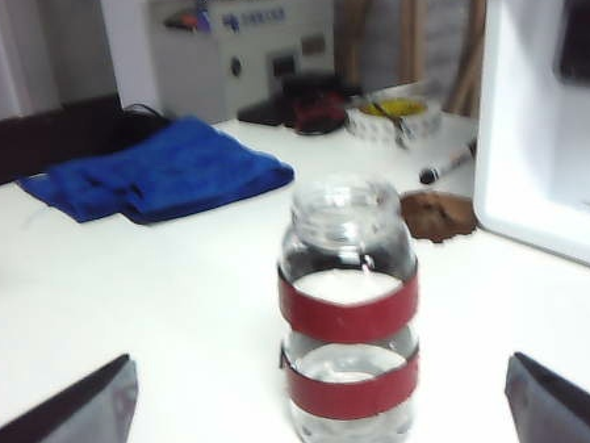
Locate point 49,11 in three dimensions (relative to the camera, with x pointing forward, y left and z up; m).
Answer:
(3.885, 1.580, 1.354)

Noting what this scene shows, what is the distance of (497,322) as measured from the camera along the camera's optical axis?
380 millimetres

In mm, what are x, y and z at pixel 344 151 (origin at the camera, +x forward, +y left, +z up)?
(693, -58, 81)

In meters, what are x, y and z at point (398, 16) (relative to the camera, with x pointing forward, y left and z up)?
(2.319, -0.406, 0.802)

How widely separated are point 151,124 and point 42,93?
2.307 meters

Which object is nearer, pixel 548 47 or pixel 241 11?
pixel 548 47

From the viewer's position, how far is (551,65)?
43.0 cm

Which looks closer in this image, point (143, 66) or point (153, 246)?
point (153, 246)

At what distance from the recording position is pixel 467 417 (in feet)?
1.020

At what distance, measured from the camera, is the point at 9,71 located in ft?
12.698

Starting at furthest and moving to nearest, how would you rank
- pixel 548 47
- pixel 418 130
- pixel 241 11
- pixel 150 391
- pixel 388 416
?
1. pixel 241 11
2. pixel 418 130
3. pixel 548 47
4. pixel 150 391
5. pixel 388 416

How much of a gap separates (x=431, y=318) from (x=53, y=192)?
1.343 feet

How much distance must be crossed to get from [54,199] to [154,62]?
5.623 feet

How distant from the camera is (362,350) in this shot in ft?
0.844

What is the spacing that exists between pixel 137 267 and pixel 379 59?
2.170 metres

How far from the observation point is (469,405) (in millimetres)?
318

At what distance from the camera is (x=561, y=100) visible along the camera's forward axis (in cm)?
44.1

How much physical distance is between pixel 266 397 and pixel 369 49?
2322mm

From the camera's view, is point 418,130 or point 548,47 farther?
point 418,130

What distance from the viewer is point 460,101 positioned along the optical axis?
271.4 centimetres

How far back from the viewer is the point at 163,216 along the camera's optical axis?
0.545m

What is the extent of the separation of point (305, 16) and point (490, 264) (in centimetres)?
177.1

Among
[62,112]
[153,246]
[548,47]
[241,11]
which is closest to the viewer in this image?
[548,47]
